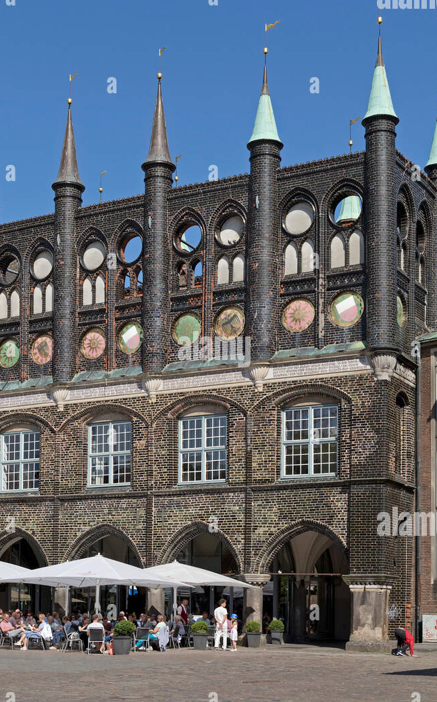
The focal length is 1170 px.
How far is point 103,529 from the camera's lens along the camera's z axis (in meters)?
42.4

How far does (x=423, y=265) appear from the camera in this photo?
42.9m

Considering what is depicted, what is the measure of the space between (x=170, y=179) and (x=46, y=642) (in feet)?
57.4

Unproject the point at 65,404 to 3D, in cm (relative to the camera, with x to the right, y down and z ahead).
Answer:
(-579, 202, 4416)

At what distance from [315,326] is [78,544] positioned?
12146mm

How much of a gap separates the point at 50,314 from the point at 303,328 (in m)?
11.1

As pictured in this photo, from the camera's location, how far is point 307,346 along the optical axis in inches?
1548

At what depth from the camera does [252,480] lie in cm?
3916

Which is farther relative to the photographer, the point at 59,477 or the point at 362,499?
the point at 59,477

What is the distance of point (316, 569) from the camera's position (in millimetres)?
45092

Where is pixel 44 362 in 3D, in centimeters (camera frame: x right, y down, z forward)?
(-679, 45, 4563)

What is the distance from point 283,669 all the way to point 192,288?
18.1 m

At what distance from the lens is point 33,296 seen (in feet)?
152

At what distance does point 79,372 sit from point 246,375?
7699mm

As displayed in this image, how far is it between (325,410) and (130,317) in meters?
8.99

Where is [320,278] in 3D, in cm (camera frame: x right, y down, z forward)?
(343, -243, 3934)

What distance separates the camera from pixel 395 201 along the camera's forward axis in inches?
1520

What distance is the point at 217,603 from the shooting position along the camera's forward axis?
4309cm

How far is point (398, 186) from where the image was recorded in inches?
1547

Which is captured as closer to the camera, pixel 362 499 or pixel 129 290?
pixel 362 499
